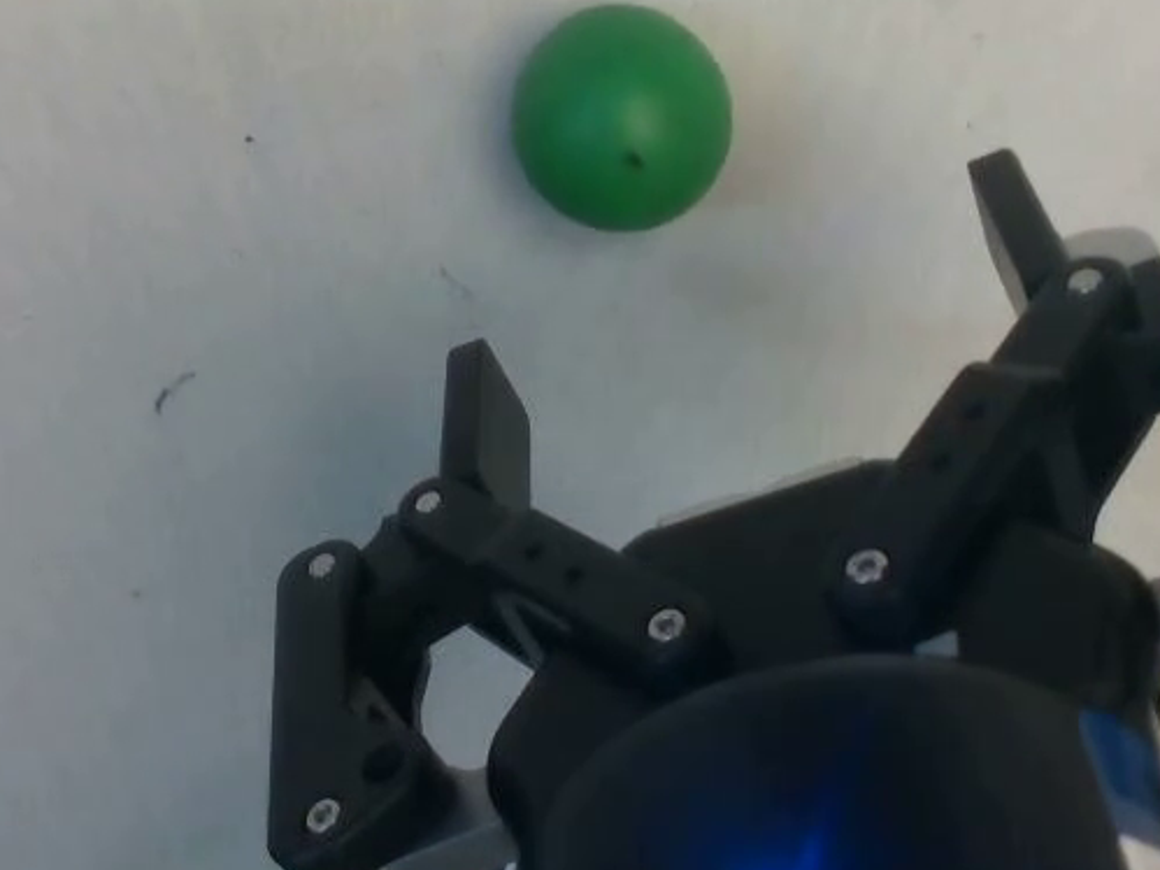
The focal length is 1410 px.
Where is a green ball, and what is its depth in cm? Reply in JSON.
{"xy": [621, 117], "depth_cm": 26.8}
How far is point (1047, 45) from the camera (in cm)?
29.6
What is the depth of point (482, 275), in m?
0.330
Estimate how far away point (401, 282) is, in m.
0.331
